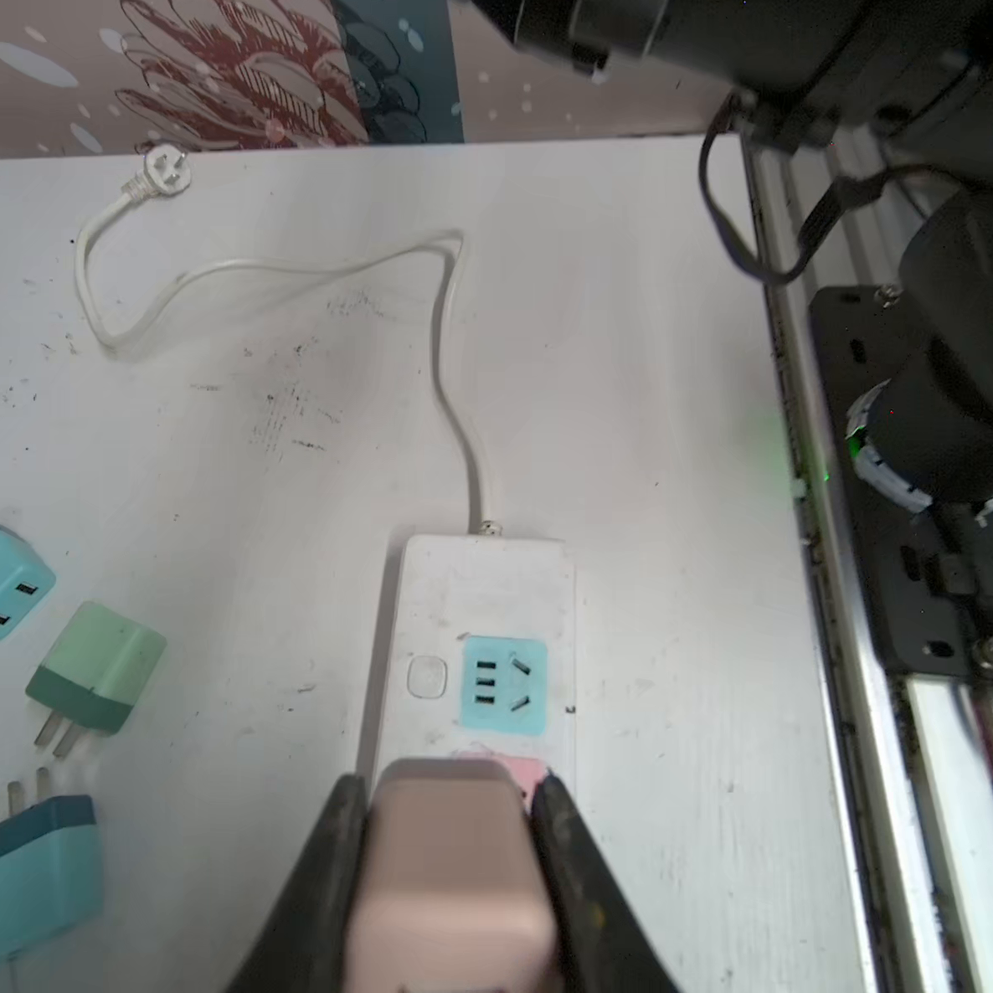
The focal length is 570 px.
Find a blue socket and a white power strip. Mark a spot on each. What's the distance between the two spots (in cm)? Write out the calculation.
Blue socket: pixel (502, 684), depth ≈ 22.9 cm
White power strip: pixel (475, 588), depth ≈ 24.9 cm
Gap in the image plane ≈ 3.5 cm
Depth gap = 24.9 - 22.9 = 2.0 cm
Straight-line distance = √(gap in the image plane² + depth gap²) = √(3.5² + 2.0²) = 4.0 cm
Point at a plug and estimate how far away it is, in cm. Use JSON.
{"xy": [452, 866], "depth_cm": 7.2}
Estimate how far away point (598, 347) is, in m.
0.335
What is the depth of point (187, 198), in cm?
44.4
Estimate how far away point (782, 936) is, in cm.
20.9
